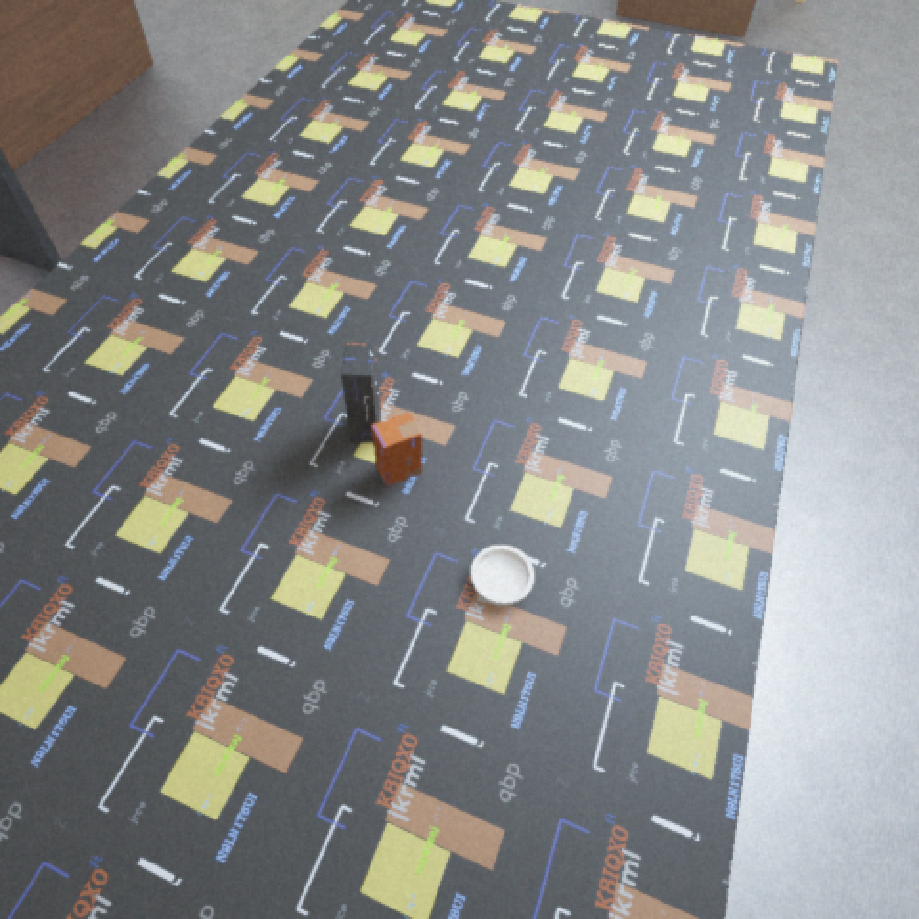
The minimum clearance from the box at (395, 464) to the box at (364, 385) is 0.8 inches.
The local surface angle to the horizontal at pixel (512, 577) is 0°.
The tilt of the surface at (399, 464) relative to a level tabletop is 90°.
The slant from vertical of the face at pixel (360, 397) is 0°.
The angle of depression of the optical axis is 55°.
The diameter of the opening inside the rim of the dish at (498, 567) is 1.8 inches.
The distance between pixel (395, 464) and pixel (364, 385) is 2.9 inches.
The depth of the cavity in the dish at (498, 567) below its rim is 0.3 inches.
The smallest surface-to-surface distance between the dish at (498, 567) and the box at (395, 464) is 3.9 inches.
